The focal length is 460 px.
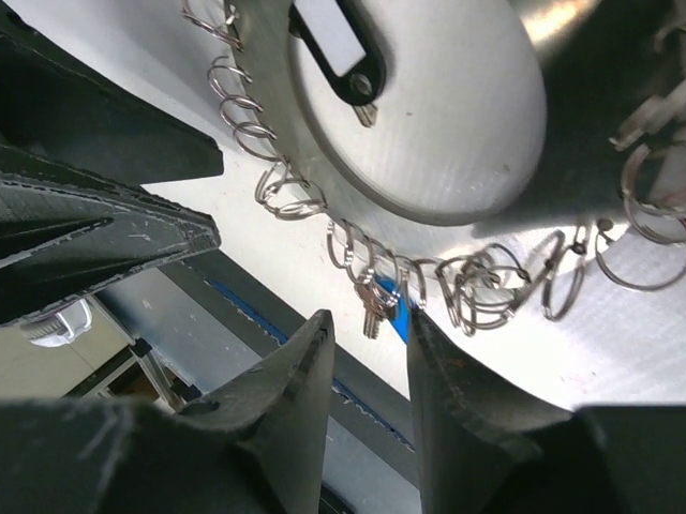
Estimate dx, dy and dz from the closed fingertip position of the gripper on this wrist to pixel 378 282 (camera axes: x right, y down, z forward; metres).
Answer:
(0.008, -0.006, 0.054)

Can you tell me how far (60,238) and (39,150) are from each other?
0.058 m

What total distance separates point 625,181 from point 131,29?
209 mm

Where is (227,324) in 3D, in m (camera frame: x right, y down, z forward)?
(-0.100, 0.058, 0.406)

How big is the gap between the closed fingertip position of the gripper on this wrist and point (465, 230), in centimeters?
4.3

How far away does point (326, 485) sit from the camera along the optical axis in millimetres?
583

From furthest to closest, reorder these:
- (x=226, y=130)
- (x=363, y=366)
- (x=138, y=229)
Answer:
(x=363, y=366)
(x=226, y=130)
(x=138, y=229)

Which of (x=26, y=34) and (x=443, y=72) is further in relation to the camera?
(x=26, y=34)

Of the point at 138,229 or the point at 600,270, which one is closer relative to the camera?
the point at 600,270

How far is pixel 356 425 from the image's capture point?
0.355 meters

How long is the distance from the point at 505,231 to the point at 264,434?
0.363ft

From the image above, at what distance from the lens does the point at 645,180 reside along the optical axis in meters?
0.105

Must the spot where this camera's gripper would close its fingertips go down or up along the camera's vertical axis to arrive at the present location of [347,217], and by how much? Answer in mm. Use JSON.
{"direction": "up", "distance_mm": 33}

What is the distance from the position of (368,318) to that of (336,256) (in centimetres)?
3.6

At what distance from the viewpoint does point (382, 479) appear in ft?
1.339

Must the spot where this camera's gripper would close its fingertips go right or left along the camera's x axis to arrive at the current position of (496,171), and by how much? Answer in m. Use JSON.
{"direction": "right", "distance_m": 0.037}

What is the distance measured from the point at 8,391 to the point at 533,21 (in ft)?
9.039

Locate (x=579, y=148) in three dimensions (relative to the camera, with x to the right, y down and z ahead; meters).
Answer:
(0.058, -0.027, 0.110)

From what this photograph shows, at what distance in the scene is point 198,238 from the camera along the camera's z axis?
16.5 centimetres

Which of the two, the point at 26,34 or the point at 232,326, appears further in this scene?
the point at 232,326

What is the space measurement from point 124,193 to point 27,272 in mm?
45

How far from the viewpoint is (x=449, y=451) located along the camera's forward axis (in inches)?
2.44

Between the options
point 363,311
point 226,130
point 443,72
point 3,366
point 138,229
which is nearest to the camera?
point 443,72

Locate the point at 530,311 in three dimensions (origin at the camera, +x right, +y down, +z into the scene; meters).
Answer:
(0.065, 0.019, 0.157)

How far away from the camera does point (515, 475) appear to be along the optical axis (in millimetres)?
44

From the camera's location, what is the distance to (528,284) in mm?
149

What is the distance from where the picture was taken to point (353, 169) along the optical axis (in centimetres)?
17.2
